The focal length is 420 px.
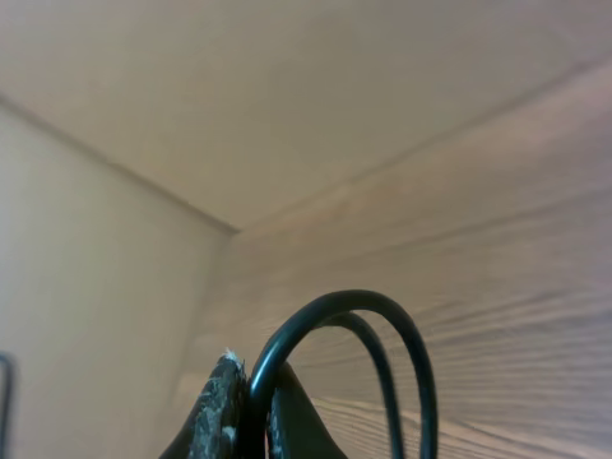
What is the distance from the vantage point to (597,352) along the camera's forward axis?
342 mm

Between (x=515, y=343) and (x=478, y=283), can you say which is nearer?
(x=515, y=343)

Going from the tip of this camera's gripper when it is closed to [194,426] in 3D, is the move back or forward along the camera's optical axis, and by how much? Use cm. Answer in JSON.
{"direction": "back", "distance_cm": 3.1}

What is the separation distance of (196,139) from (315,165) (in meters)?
0.236

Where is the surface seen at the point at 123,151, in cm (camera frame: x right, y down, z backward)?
(-41.6, -17.8, -90.3)

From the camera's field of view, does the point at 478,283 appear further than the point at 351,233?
No

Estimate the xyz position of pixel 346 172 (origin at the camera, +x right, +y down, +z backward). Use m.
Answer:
(0.070, -0.102, -0.753)

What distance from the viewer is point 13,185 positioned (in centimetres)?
87.9

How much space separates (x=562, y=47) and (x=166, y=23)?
1.587 feet

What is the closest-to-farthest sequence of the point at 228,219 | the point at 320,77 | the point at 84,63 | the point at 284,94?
the point at 320,77 < the point at 284,94 < the point at 84,63 < the point at 228,219

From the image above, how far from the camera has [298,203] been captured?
0.889 m

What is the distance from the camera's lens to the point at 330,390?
0.551m

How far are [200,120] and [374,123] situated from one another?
308 mm

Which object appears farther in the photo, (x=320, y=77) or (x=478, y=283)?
(x=320, y=77)

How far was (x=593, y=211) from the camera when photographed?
39.7cm

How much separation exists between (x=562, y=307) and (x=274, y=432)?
387 millimetres

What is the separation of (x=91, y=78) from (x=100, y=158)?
0.317m

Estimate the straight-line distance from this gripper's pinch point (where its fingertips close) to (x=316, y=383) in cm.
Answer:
51.8

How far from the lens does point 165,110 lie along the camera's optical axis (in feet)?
2.387

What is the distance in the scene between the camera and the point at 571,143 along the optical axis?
0.447 m

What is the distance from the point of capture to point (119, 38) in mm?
603

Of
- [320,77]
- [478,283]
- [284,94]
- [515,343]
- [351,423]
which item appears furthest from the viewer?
[284,94]

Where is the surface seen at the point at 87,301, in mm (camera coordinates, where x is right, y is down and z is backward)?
(-500, 165, -902)

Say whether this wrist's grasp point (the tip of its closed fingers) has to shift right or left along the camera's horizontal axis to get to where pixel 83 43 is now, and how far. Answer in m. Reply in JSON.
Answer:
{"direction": "left", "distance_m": 0.351}

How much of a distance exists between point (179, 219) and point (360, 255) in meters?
0.620

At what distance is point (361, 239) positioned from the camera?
0.657m

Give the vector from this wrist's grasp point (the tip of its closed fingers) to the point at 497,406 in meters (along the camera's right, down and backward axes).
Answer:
(0.177, 0.121, -0.285)
